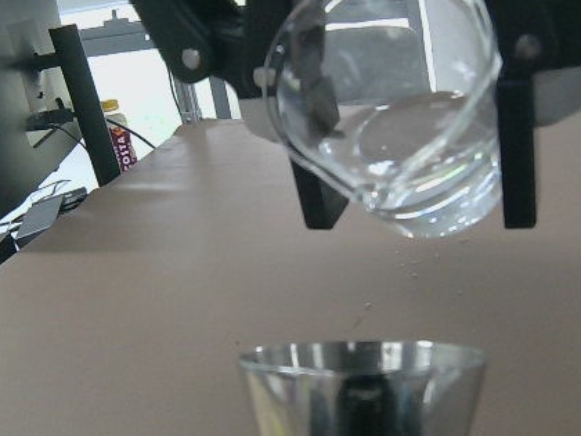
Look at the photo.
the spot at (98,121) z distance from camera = 100.6cm.
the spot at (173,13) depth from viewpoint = 15.5cm.
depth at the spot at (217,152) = 107.3cm.
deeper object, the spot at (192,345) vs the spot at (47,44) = The spot at (47,44).
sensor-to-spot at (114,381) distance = 50.1cm.
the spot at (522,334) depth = 47.2cm.
